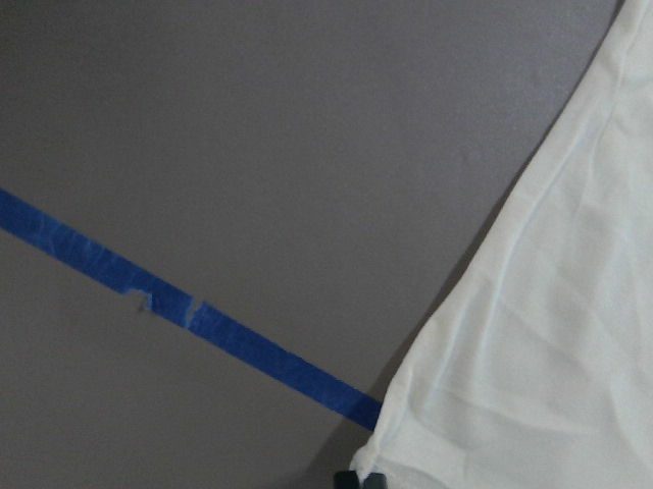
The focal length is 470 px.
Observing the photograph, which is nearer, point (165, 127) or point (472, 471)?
point (165, 127)

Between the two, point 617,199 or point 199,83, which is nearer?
point 199,83

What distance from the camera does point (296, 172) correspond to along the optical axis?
156 mm

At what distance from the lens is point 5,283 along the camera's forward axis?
0.140m

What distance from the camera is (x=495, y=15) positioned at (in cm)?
16.6

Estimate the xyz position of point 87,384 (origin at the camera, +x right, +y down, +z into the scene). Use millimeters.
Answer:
(-74, 42, 146)

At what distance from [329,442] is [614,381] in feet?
0.370

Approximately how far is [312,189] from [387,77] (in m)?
0.046

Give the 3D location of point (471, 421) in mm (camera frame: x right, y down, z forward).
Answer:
(52, 63, 171)

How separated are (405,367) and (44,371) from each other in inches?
4.55

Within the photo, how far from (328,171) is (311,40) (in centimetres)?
4.3

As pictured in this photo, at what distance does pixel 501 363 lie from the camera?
0.173 m

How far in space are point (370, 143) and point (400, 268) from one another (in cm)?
4.4

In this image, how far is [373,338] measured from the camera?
0.163 m

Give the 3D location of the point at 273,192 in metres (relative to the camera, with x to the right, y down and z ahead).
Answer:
(-0.017, -0.018, 0.155)

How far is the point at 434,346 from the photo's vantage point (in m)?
0.167

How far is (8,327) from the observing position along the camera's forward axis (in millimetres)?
141

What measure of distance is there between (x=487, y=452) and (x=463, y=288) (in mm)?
61

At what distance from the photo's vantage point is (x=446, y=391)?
169 mm

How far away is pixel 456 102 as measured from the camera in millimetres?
165

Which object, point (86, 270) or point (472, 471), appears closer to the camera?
point (86, 270)
